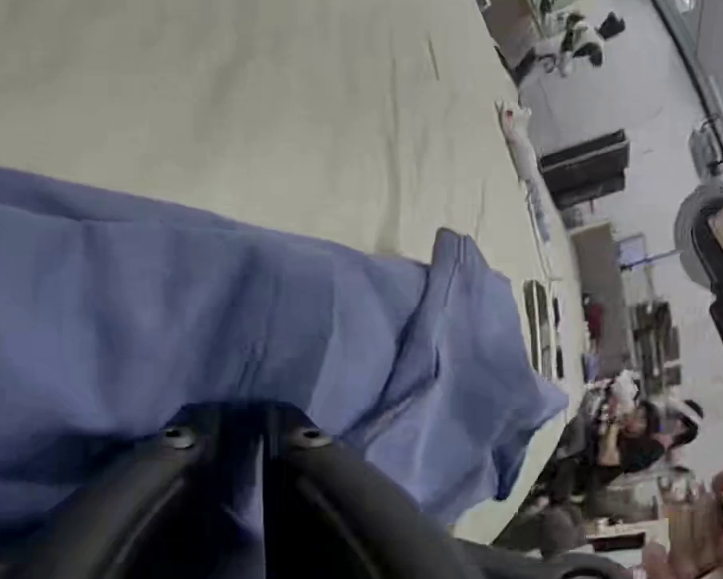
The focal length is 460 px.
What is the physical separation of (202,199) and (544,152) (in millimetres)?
5008

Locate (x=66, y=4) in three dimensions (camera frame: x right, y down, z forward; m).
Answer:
(-0.074, -0.074, 0.084)

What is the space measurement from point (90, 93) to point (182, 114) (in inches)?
1.23

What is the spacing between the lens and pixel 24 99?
76 mm

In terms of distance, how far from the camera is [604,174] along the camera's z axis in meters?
6.084

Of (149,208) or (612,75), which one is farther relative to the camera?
(612,75)

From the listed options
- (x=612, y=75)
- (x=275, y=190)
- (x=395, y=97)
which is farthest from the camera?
(x=612, y=75)

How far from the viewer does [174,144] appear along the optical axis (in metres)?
0.116

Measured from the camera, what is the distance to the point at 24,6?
0.241ft

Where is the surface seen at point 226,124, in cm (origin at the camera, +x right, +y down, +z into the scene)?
(-4.2, -5.3, 13.5)

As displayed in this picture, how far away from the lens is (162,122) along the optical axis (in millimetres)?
113

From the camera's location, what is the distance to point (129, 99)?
10.2 cm

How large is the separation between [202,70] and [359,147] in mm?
100

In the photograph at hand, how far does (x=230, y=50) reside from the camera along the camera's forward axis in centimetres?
14.1

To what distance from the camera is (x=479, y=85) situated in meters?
0.551

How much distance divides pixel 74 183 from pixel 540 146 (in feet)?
16.588

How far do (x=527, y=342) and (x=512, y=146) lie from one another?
1.012 feet

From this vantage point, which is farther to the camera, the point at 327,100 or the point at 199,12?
the point at 327,100

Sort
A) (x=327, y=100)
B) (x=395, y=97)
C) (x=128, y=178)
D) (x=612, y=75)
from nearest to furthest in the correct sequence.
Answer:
(x=128, y=178)
(x=327, y=100)
(x=395, y=97)
(x=612, y=75)

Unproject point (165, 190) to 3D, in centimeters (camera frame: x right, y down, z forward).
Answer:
(-5.2, -2.6, 11.2)

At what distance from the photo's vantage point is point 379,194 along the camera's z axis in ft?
0.745

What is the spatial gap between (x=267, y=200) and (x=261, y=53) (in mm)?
61

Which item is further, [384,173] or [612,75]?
[612,75]
